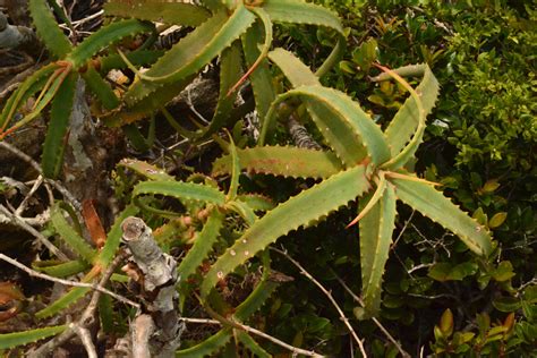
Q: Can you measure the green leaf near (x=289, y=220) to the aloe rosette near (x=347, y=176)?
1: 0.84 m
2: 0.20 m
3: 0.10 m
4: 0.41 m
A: 3
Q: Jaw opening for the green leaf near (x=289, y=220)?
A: 0.04 m
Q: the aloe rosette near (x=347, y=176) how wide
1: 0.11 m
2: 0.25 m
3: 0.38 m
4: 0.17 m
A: 3
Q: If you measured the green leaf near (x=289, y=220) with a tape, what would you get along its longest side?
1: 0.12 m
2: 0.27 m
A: 2
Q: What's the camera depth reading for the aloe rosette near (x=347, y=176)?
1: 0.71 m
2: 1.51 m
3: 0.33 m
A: 2
